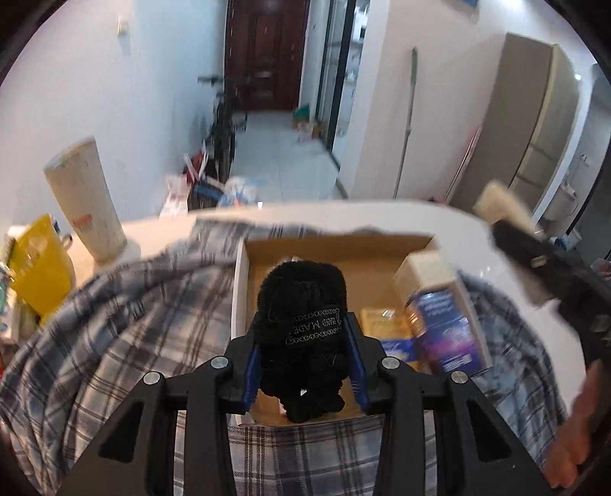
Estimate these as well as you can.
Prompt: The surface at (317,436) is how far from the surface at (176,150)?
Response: 1.851 m

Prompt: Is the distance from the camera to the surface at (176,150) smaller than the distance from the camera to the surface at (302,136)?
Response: Yes

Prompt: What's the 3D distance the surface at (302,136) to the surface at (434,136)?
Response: 1.596 m

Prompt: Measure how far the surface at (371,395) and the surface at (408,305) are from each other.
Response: 0.178 m

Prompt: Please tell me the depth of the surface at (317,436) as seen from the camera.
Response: 0.158 m

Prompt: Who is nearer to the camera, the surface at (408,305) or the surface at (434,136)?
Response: The surface at (408,305)

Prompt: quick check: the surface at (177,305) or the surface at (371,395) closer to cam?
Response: The surface at (371,395)

